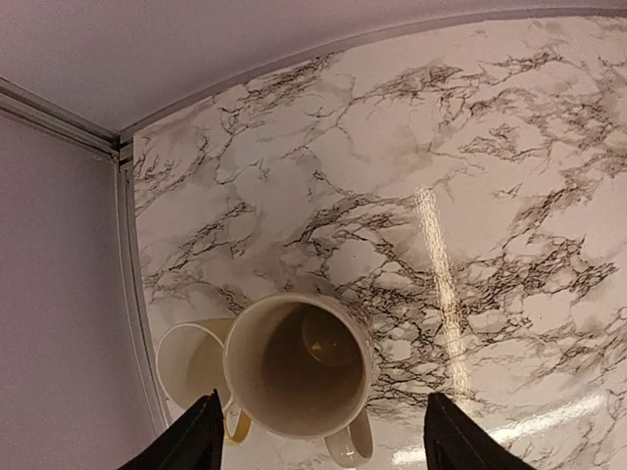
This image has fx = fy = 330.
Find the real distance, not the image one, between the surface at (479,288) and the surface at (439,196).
10 centimeters
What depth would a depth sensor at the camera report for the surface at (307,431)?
18 centimeters
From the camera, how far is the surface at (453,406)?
8 centimeters
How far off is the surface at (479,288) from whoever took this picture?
29 centimeters
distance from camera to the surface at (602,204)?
26 centimeters
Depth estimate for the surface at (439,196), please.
31 centimeters
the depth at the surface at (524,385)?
27 centimeters
